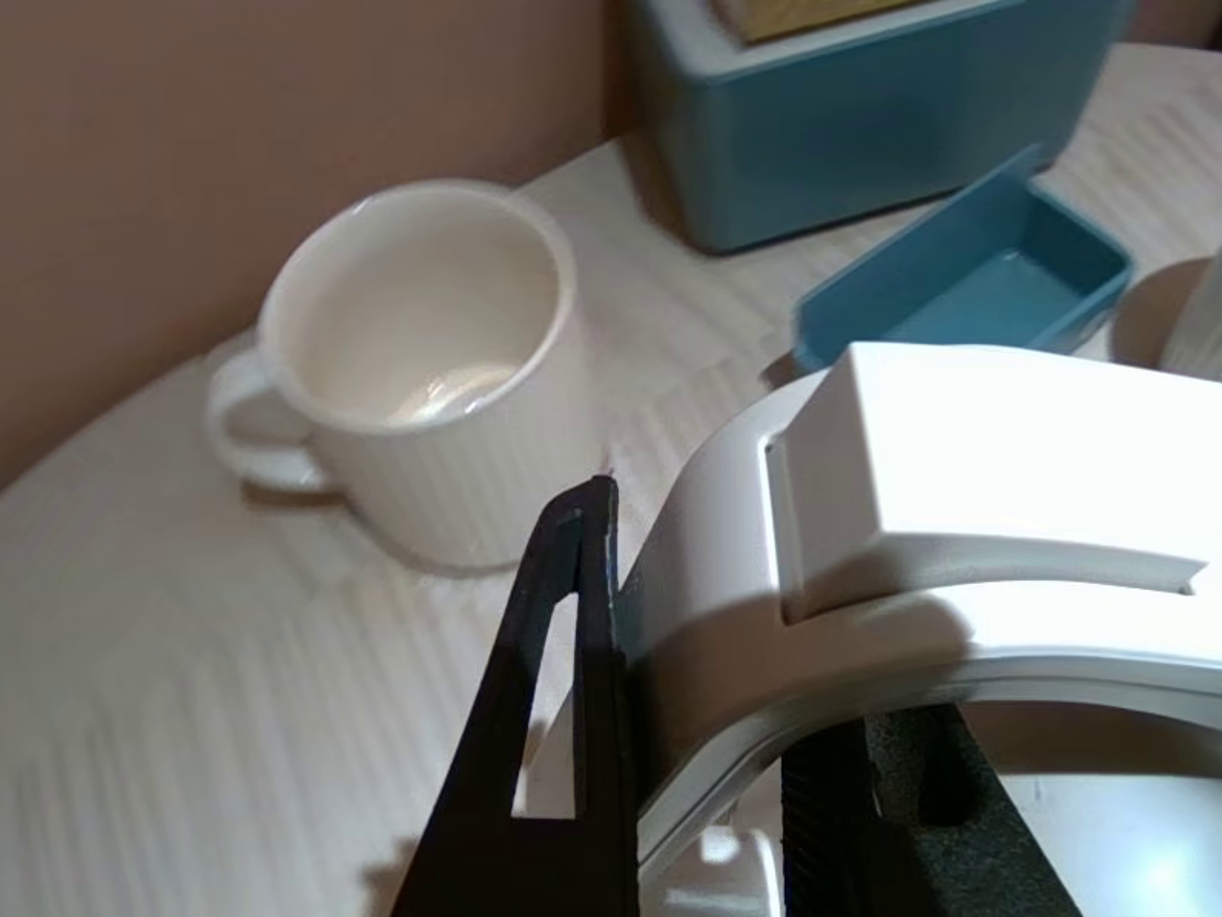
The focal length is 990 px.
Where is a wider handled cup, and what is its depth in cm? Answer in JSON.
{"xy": [409, 369], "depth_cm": 35.6}
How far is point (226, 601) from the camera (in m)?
0.363
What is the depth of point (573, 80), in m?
0.420
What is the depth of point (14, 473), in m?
0.405
